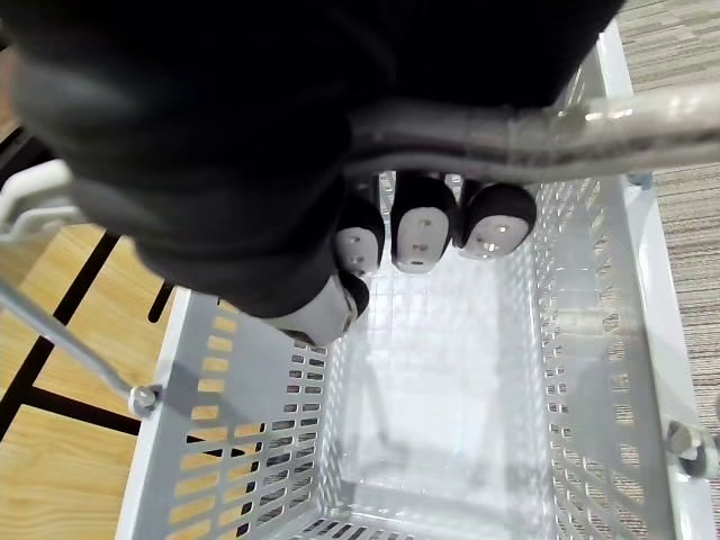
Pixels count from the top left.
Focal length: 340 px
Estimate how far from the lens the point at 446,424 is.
roughly 12.8 inches

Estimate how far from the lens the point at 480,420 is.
roughly 12.4 inches

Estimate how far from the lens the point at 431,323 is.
roughly 14.0 inches

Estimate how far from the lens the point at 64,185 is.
roughly 2.6 inches

